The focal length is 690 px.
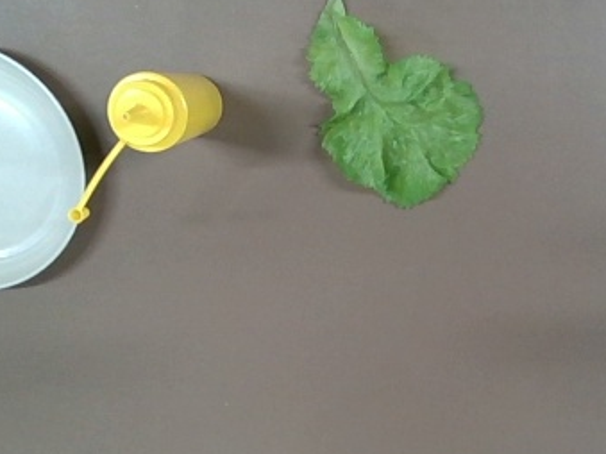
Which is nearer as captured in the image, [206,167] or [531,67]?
[531,67]

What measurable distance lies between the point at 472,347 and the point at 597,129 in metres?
0.208

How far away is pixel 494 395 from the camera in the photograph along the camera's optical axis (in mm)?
588

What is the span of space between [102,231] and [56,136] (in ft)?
0.277

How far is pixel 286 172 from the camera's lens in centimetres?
56.8

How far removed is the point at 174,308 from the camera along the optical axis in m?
0.602

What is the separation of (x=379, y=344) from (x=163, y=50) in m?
0.297

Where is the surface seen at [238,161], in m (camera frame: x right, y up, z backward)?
(-0.051, 0.052, -0.570)

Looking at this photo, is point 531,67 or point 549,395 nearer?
point 531,67

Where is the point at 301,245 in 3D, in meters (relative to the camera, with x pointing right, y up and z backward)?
(0.000, -0.016, -0.579)

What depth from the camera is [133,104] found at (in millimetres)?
414

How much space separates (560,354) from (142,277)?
0.363 m

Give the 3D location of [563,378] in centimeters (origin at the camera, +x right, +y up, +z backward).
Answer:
(22.7, -13.1, -57.8)

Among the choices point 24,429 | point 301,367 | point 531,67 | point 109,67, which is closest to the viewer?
point 531,67

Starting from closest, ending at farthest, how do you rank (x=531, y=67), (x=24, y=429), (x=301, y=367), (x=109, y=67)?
(x=531, y=67) → (x=109, y=67) → (x=301, y=367) → (x=24, y=429)

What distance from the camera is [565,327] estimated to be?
0.569m

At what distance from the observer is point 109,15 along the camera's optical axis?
55.6 cm

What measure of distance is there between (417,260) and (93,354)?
11.56 inches

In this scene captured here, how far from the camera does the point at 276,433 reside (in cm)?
61.6

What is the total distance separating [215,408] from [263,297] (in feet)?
0.371

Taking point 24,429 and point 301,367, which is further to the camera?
point 24,429

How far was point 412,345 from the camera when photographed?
1.924ft

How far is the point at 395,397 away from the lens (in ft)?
1.961
